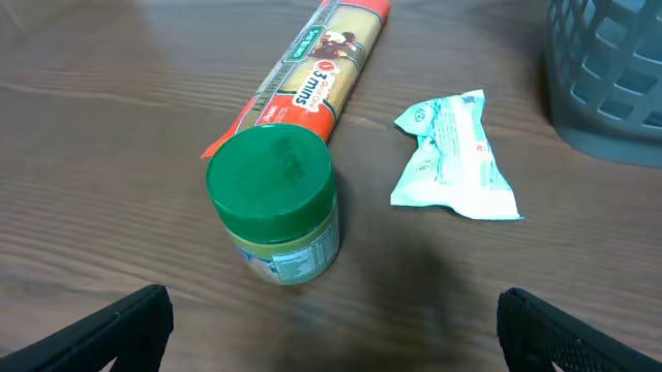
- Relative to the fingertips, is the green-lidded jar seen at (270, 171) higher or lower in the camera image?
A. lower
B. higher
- B
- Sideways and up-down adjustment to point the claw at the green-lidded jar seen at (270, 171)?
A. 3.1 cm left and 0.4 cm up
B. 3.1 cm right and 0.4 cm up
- A
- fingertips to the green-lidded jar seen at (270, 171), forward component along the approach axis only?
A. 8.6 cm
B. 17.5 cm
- A
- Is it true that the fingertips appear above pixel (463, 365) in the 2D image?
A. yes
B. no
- A
